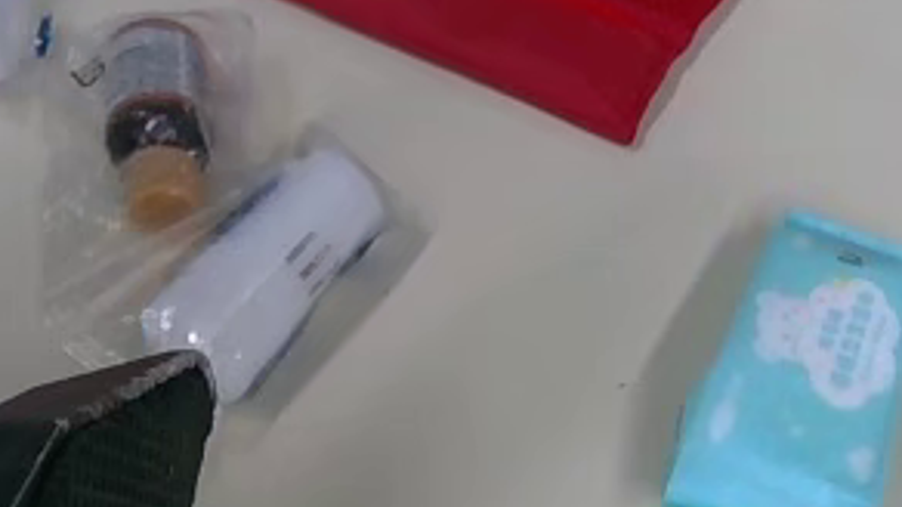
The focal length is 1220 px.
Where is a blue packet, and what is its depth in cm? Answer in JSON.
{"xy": [792, 421], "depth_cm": 26.0}
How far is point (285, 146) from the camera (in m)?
0.333
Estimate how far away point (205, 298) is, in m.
0.280
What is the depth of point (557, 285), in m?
0.314
